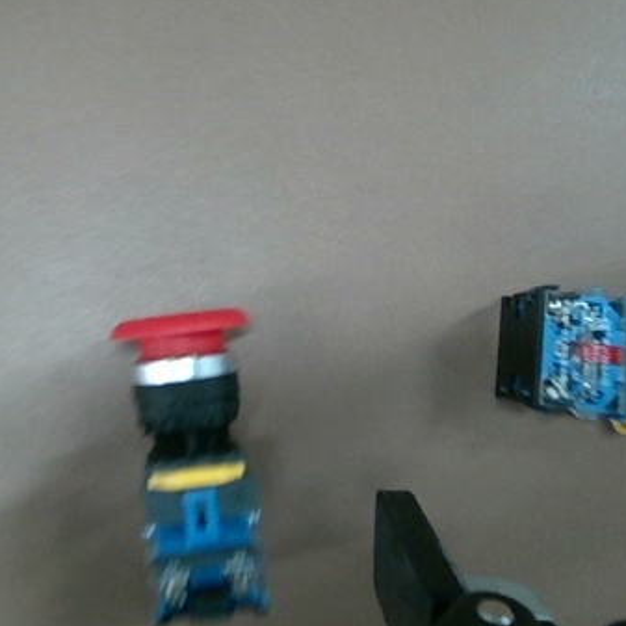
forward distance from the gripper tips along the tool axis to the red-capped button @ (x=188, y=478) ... 0.02 metres
